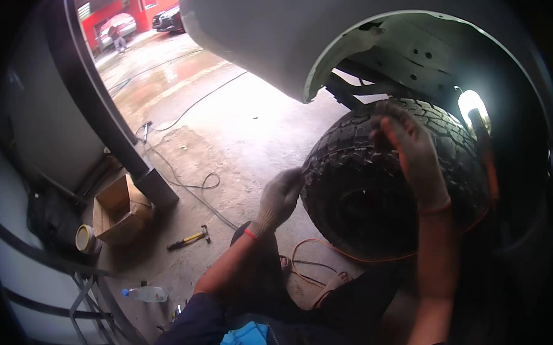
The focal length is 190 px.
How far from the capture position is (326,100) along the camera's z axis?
1.676m

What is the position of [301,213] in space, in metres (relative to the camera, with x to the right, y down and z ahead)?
(0.144, 0.232, 1.054)

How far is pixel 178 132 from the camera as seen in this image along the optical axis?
1.496m

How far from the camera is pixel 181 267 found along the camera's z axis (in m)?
0.858

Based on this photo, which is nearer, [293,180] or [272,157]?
[293,180]

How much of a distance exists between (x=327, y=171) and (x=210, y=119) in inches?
52.26

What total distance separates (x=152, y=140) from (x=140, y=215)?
0.867 meters

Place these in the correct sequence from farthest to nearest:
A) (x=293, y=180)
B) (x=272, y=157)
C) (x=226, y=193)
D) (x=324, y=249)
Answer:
(x=272, y=157), (x=226, y=193), (x=324, y=249), (x=293, y=180)

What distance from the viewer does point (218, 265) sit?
0.350 meters

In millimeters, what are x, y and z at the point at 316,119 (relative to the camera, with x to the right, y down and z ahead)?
(334, -443, 1511)

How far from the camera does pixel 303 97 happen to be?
0.552 m

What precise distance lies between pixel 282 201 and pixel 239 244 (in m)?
0.130

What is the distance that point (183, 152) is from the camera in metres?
1.366

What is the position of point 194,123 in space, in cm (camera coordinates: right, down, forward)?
(-72.6, -44.7, 153.0)

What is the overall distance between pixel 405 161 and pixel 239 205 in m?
0.979

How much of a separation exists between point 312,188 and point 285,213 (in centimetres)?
26.4

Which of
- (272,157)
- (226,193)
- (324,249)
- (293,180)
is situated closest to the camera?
(293,180)

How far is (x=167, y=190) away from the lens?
986 mm

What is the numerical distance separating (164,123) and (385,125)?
6.044 feet

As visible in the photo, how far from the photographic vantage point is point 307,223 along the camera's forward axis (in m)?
1.004

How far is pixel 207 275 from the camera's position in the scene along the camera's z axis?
13.34 inches

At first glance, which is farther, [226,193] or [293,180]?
[226,193]
